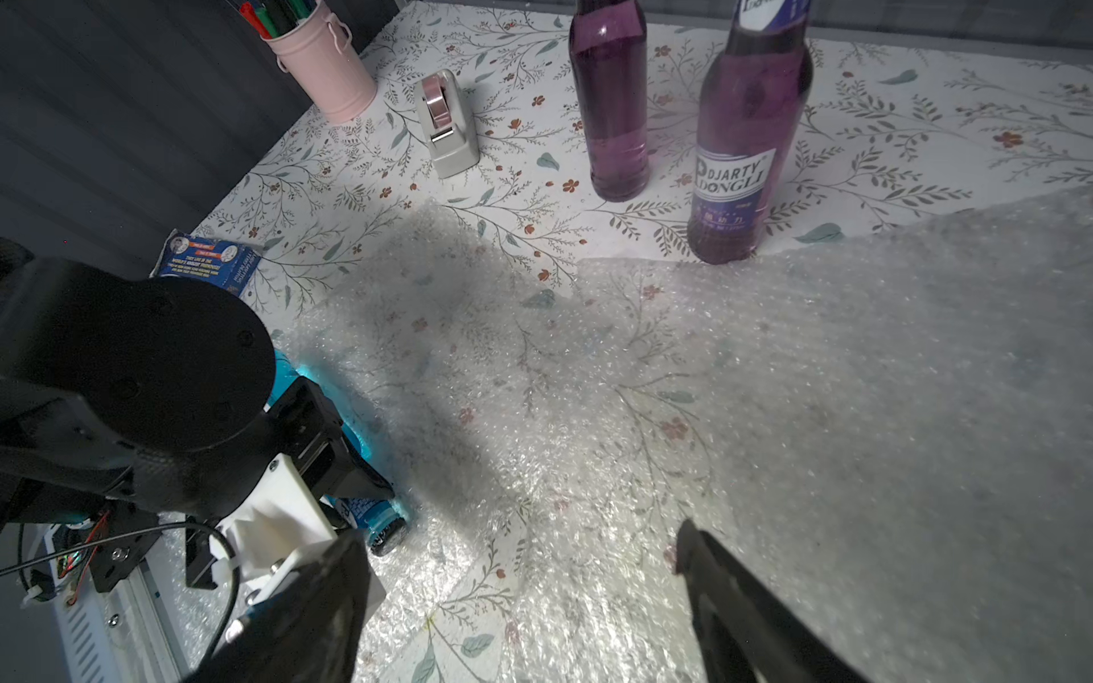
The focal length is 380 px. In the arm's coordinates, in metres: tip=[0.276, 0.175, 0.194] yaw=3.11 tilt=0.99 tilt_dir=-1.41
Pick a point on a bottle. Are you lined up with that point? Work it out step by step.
Bottle: at (757, 83)
Spot straight below the gripper: (607, 558)
Error right in the picture: about 0.104 m
Error up in the picture: about 0.192 m
Picture right, in the arm's axes = (cos(yaw), sin(yaw)) = (cos(3.11), sin(3.11)) = (-1.000, 0.032)
Picture up, in the arm's axes = (-sin(yaw), cos(yaw)) = (-0.032, -1.000)
Move = error right * picture right + error up * picture up = 0.104 * (-1.000, 0.032) + 0.192 * (-0.032, -1.000) = (-0.110, -0.189) m
Goal = tip + move = (0.276, 0.175) + (-0.110, -0.189) = (0.166, -0.014) m
Distance to move = sqrt((-0.110)^2 + (-0.189)^2) = 0.219 m
Lined up (within 0.02 m)? 0.219 >= 0.02, so no
